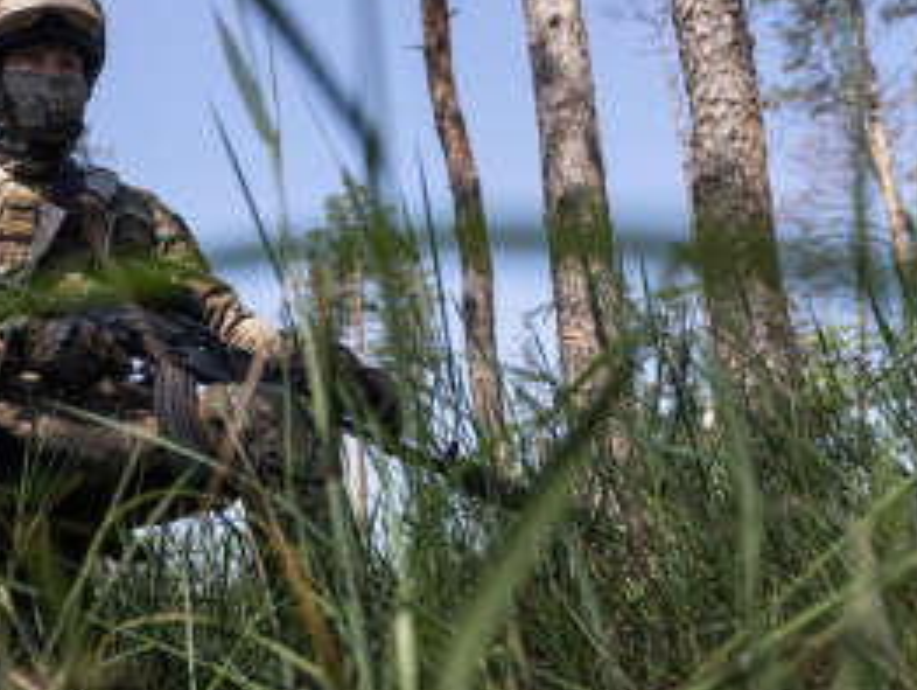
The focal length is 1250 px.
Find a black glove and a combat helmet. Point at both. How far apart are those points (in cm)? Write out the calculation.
Black glove: at (68, 352), depth ~ 168.1 cm
Combat helmet: at (29, 26), depth ~ 208.0 cm
Difference in the image plane ~ 56.2 cm
Depth difference = 208.0 - 168.1 = 39.9 cm
Total distance = sqrt(difference in the image plane**2 + depth difference**2) = sqrt(56.2**2 + 39.9**2) = 68.9 cm
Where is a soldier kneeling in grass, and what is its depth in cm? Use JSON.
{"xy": [50, 366], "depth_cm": 167.8}
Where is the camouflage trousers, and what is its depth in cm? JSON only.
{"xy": [61, 467], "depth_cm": 175.5}
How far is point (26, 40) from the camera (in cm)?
207.8
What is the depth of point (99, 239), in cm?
208.1
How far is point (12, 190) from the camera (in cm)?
206.2
